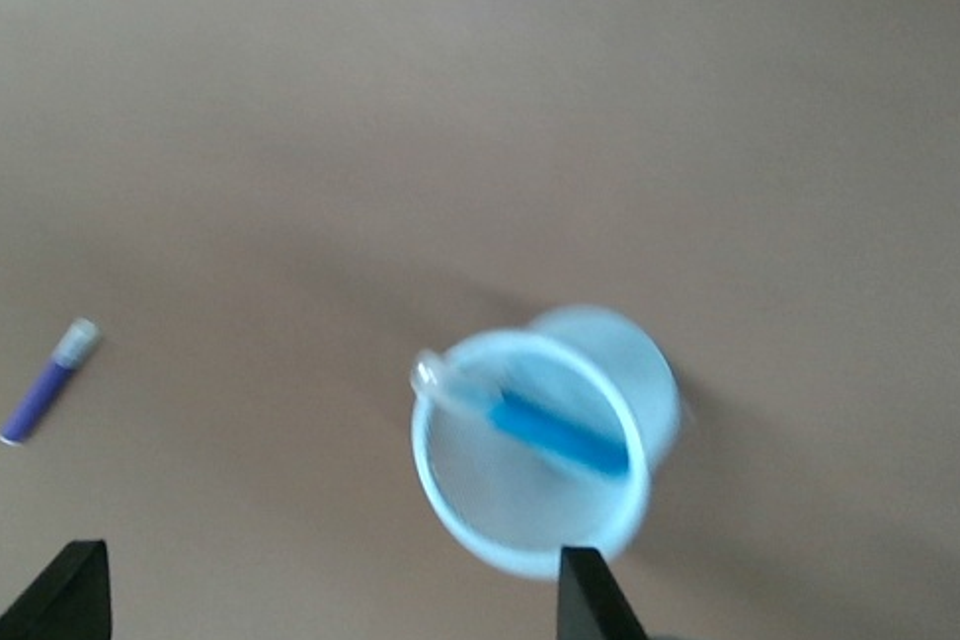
how should u move the fingers to reach the blue marker at column 455, row 390 (side, height, depth)
Round it.
1in to the right, 0in up, 5in forward.
Left or right: which way must the jaws travel to line up with the cup?
Right.
What's the camera depth reading for the cup? Round it.
13in.
